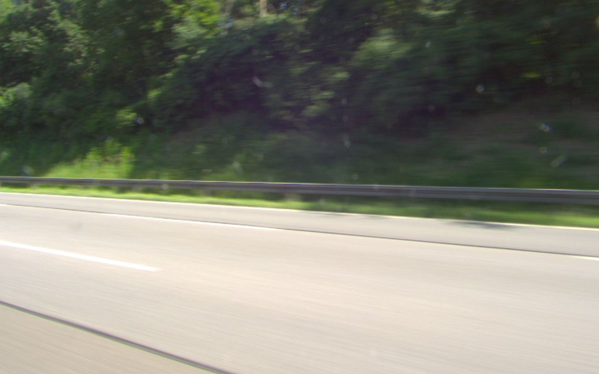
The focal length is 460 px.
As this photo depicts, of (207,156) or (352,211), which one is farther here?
(207,156)

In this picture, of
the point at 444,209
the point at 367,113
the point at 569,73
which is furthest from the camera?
the point at 367,113

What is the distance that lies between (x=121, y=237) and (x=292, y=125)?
15003 millimetres

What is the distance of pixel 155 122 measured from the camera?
28811 mm

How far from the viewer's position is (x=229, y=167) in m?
21.6

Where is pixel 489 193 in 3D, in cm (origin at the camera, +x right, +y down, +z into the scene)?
(493, 17, 1195)

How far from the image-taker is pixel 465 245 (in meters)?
8.25

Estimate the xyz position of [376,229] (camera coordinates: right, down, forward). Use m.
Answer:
(1.71, 0.89, 10.25)

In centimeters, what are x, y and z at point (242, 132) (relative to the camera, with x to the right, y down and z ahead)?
(-306, -281, 2459)

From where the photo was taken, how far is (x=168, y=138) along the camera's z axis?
28561 mm

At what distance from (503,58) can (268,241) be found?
12862 millimetres

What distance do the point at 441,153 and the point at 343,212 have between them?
5870mm

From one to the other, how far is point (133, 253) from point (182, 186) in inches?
417

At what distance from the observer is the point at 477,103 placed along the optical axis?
60.5ft

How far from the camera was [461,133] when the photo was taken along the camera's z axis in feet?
59.6

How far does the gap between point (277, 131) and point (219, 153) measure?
3.20 m

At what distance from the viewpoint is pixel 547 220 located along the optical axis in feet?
35.3

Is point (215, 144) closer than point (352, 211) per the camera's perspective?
No

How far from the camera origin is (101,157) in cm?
2854

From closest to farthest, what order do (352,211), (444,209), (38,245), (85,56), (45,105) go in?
(38,245) < (352,211) < (444,209) < (45,105) < (85,56)

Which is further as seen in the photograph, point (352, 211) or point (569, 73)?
point (569, 73)

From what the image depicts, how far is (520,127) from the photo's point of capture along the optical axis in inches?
676

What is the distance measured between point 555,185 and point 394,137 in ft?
22.8
